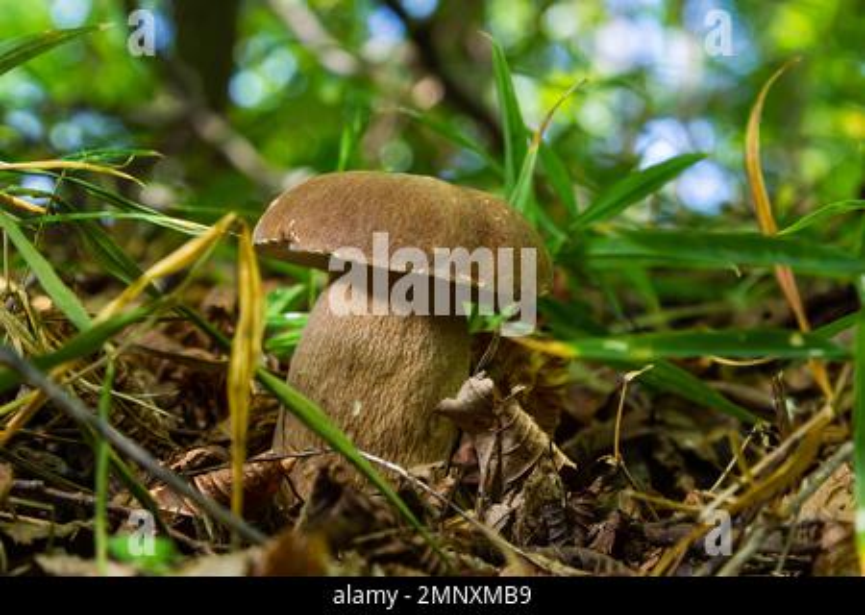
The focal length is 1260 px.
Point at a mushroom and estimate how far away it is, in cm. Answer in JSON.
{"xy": [381, 341], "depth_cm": 52.0}
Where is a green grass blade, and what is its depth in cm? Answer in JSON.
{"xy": [706, 346], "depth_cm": 39.2}
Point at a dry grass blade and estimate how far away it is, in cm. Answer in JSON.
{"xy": [769, 220], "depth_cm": 43.1}
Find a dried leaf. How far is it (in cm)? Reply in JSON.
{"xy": [500, 435], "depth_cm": 47.5}
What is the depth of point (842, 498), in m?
0.454
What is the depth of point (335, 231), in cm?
47.8
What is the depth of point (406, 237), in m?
0.473
